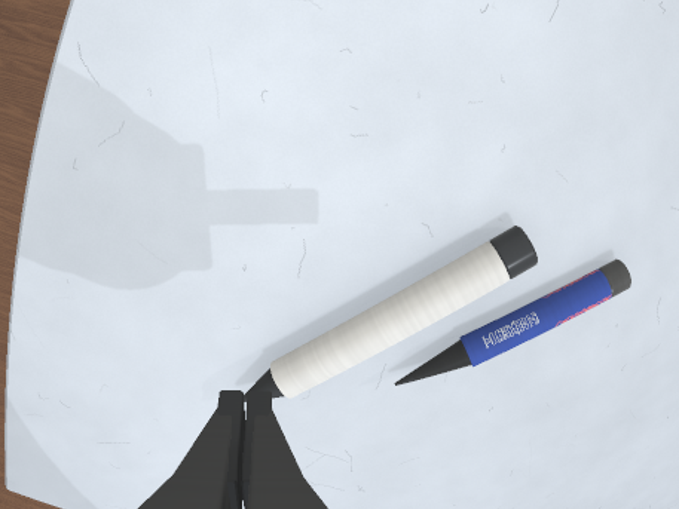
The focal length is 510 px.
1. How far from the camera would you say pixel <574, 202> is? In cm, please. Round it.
20 cm
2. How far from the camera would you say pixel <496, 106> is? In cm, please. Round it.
18 cm
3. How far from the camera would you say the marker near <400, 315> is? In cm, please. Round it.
19 cm
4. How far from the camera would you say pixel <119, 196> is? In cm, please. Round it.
18 cm
